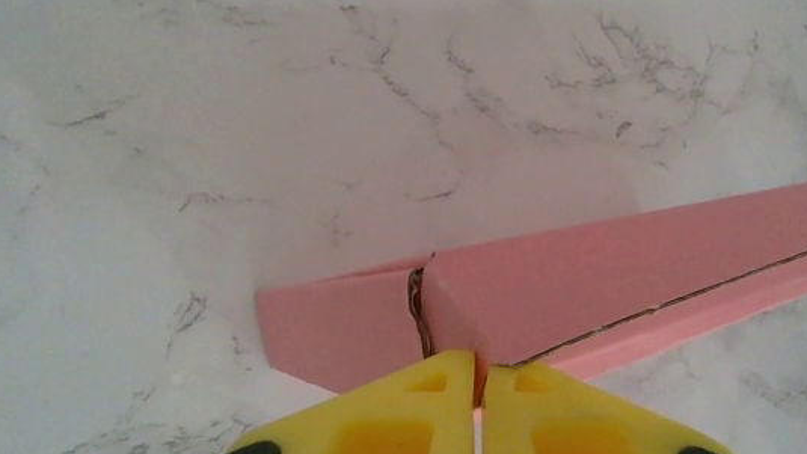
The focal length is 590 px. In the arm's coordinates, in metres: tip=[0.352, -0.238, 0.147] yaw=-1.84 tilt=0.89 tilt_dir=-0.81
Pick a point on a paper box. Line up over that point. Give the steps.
Paper box: at (671, 249)
Going straight down, the gripper lands at: (348, 363)
Error right in the picture ≈ 0.049 m
Error up in the picture ≈ 0.026 m
Picture right, in the arm's axes = (cos(yaw), sin(yaw)) = (cos(-1.84), sin(-1.84)) = (-0.266, -0.964)
Picture up, in the arm's axes = (-sin(yaw), cos(yaw)) = (0.964, -0.266)
Move = error right × picture right + error up × picture up = 0.049 × (-0.266, -0.964) + 0.026 × (0.964, -0.266) = (0.012, -0.054) m
Target = tip + move = (0.352, -0.238) + (0.012, -0.054) = (0.364, -0.292) m
Length of the move = √(0.012² + (-0.054)²) = 0.055 m
Lined up to begin with (within 0.02 m)? 0.055 ≥ 0.02, so no
